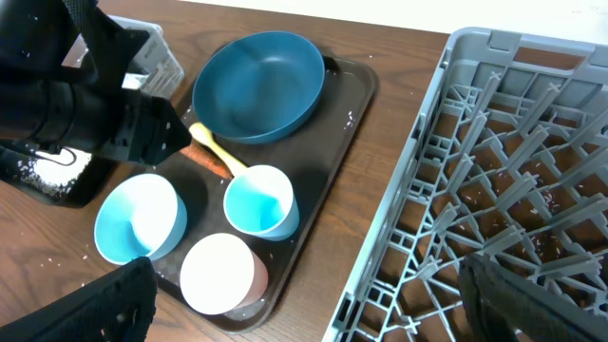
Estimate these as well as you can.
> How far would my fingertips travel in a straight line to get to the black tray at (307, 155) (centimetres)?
Approximately 34.5cm.
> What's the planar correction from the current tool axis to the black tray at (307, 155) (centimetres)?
Move 0.6cm to the right and 9.1cm down.
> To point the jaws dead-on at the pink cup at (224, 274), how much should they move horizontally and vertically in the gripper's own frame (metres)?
To center the pink cup at (224, 274) on the tool axis, the gripper moves 0.076m to the left and 0.149m down.
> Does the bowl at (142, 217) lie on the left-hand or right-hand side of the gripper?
I'm going with left.
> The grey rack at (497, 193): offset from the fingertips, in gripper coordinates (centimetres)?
It's 22.2cm to the right, 9.9cm down and 23.7cm forward in the gripper's frame.
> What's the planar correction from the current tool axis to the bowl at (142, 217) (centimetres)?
Aligning the claw with the bowl at (142, 217) in the gripper's frame takes 23.2cm to the left and 17.7cm down.
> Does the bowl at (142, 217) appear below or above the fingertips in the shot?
The bowl at (142, 217) appears above the fingertips in the shot.
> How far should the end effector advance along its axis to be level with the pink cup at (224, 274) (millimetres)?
About 161mm, forward only.
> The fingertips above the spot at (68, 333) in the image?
Yes.
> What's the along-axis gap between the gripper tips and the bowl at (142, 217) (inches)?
About 12.0in.
